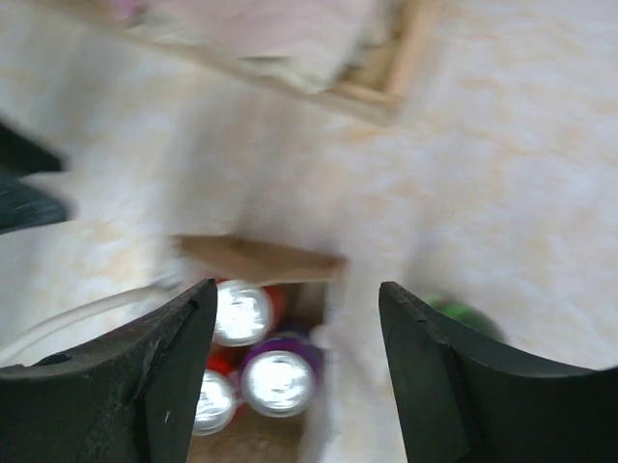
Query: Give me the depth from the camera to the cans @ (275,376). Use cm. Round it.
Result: The cans @ (275,376) is at a depth of 30 cm.
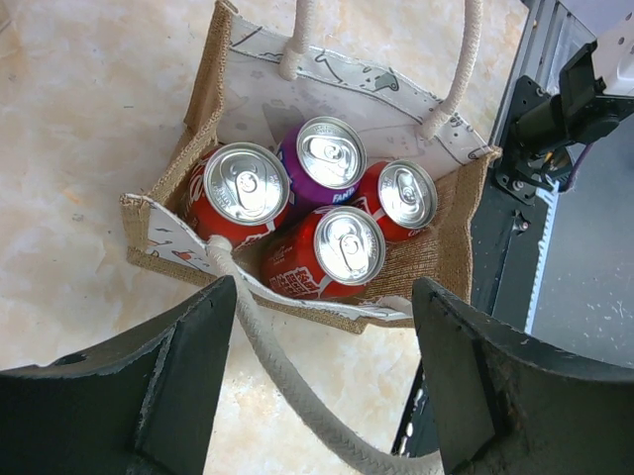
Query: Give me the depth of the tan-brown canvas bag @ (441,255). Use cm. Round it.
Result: The tan-brown canvas bag @ (441,255) is at a depth of 27 cm.
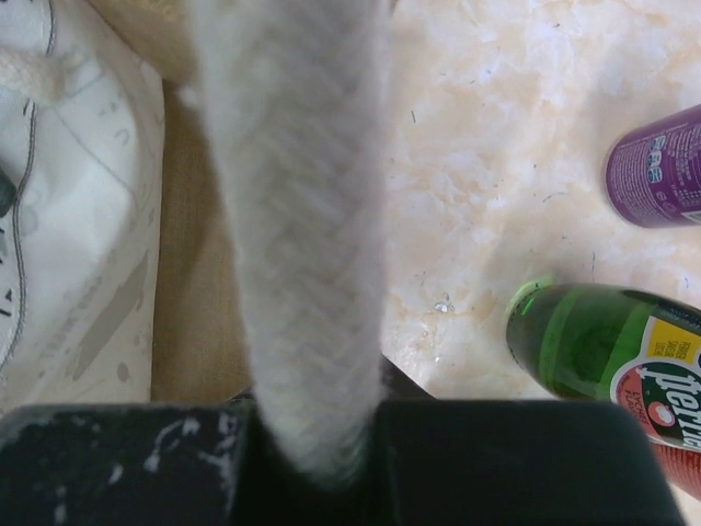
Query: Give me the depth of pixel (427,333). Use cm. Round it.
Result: Pixel (427,333) is at a depth of 27 cm.
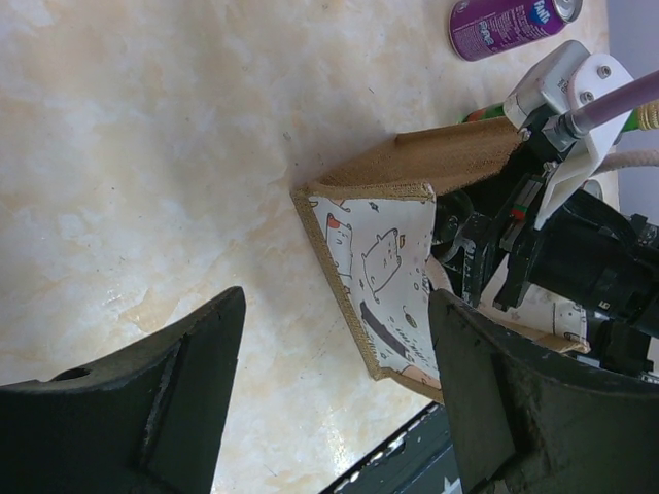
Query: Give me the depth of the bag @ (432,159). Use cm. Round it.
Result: The bag @ (432,159) is at a depth of 33 cm.
